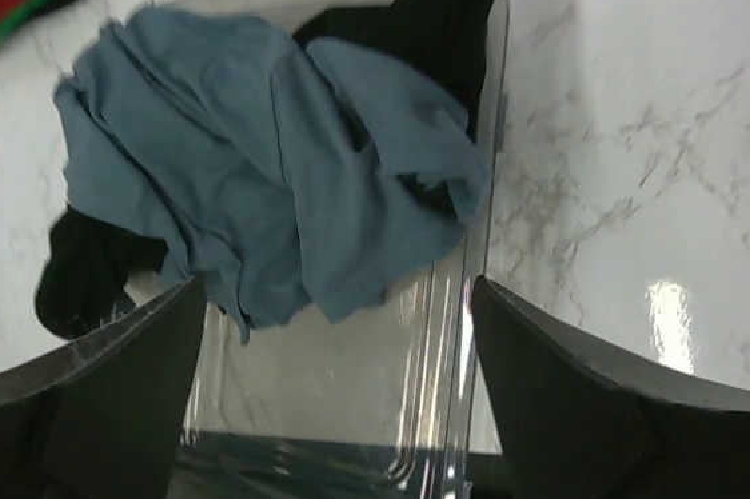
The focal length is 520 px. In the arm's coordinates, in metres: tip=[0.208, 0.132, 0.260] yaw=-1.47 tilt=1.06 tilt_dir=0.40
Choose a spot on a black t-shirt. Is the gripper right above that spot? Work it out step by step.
Black t-shirt: at (433, 12)
Going straight down, the gripper lands at: (503, 284)
Error right in the picture ≈ -0.010 m
Error up in the picture ≈ 0.151 m
Picture right, in the arm's axes = (cos(yaw), sin(yaw)) = (cos(-1.47), sin(-1.47)) = (0.101, -0.995)
Picture up, in the arm's axes = (-sin(yaw), cos(yaw)) = (0.995, 0.101)
Move = error right × picture right + error up × picture up = -0.010 × (0.101, -0.995) + 0.151 × (0.995, 0.101) = (0.149, 0.025) m
New position = tip + move = (0.208, 0.132) + (0.149, 0.025) = (0.357, 0.157) m
Distance to move = √(0.149² + 0.025²) = 0.151 m
Lined up (within 0.02 m)? 0.151 ≥ 0.02, so no
